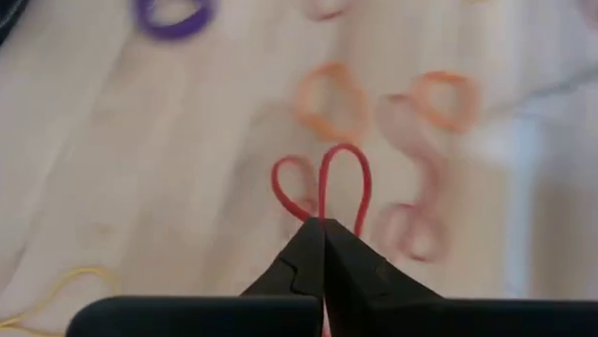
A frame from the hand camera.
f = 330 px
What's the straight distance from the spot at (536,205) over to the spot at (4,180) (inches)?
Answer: Somewhere around 16.4 inches.
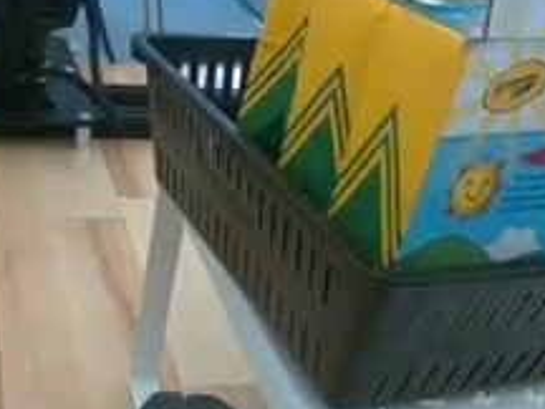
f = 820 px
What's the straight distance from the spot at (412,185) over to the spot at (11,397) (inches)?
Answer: Somewhere around 10.7 inches.
